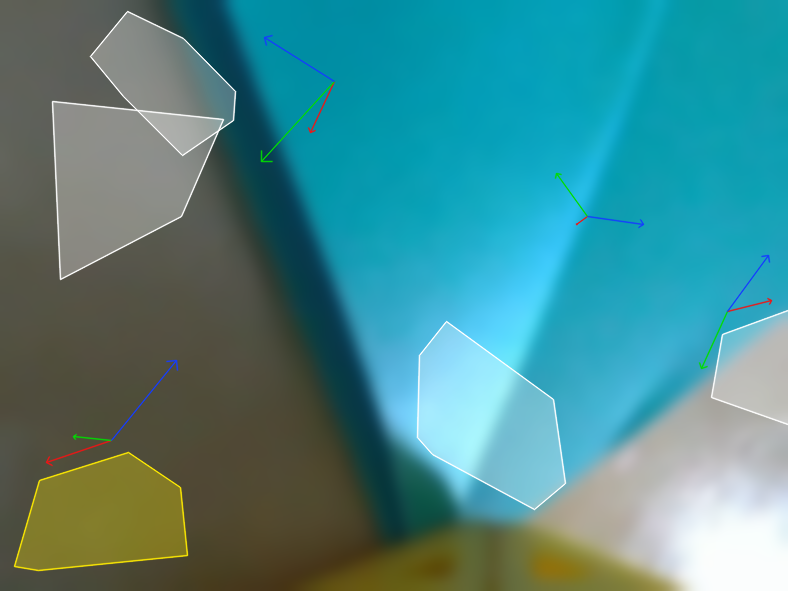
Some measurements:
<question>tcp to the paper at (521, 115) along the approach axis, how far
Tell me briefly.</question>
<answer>0.009 meters from the fingertips.</answer>
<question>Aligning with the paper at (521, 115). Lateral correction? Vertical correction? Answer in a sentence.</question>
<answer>Slide 0.003 meters right and 0.048 meters up.</answer>
